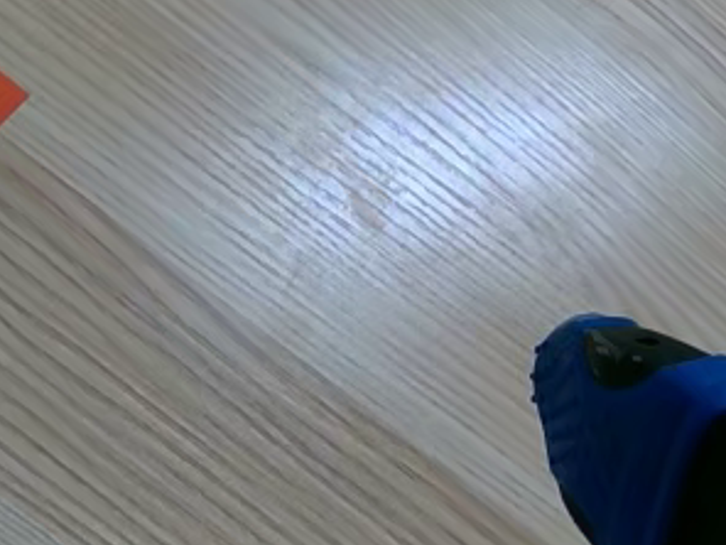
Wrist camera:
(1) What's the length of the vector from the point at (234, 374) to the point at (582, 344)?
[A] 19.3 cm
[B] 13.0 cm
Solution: A
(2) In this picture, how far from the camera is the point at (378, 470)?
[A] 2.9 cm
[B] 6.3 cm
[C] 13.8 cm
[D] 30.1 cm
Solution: D
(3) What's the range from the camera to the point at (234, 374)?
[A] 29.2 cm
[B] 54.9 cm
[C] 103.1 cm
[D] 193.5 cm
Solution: A
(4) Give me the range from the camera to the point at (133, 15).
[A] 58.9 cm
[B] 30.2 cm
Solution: B
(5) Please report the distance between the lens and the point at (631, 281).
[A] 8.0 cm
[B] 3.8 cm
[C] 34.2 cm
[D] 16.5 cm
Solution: C
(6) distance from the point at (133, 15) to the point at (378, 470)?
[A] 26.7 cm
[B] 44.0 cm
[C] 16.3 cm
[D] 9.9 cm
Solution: C
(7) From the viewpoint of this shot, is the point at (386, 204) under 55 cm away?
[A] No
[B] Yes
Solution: B
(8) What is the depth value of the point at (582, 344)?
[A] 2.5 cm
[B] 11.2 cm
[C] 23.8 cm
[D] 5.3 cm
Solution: B
